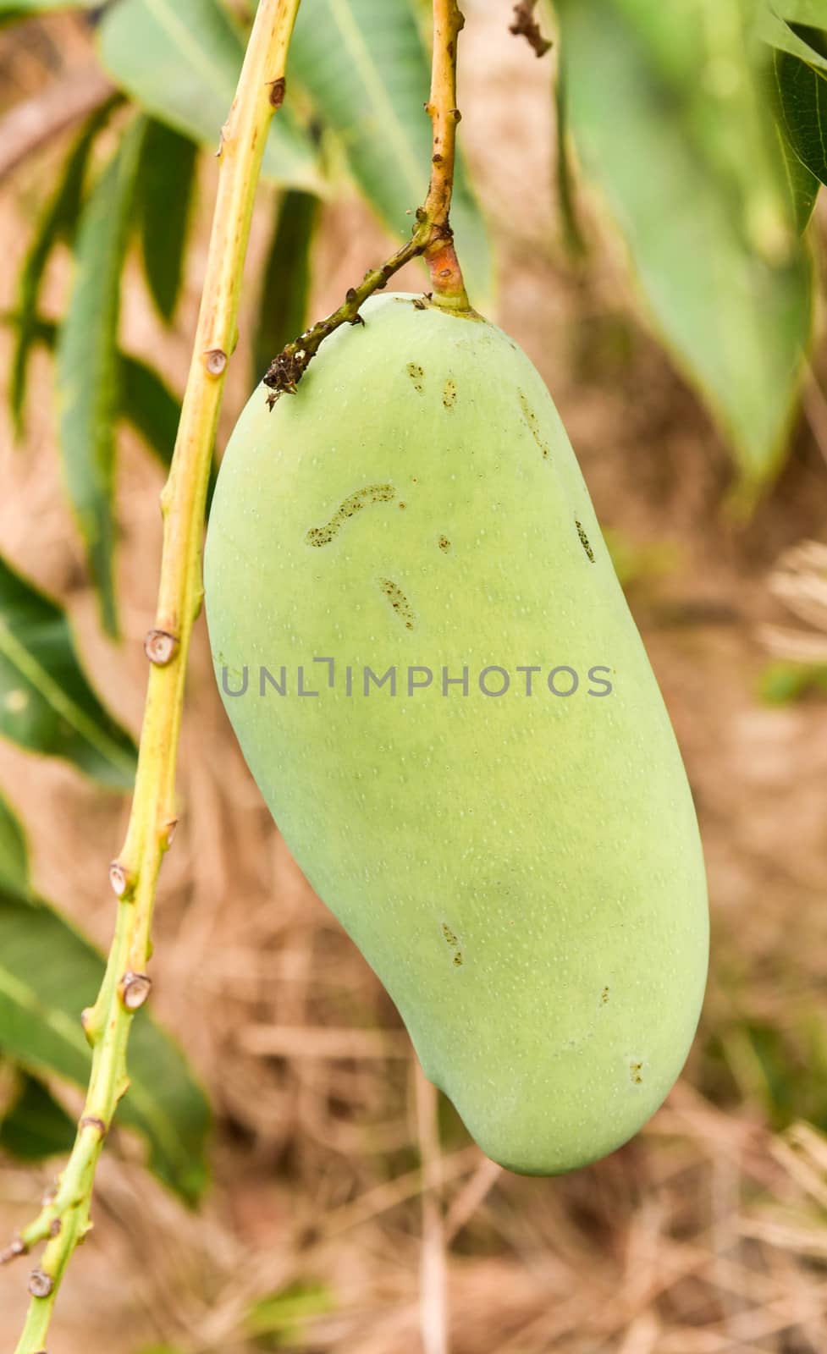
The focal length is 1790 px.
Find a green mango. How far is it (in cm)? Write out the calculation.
Location: (449, 762)
Edges: (340, 329), (597, 1155)
Span in pixels = sqrt((597 - 340)^2 + (1155 - 329)^2) = 865 px
True span ≈ 14.0 cm
Depth = focal length * true span / span in pixels = 1790 * 14.0 / 865 = 29.0 cm
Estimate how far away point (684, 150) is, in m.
0.213
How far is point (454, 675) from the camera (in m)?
0.281
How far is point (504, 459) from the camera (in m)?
0.286
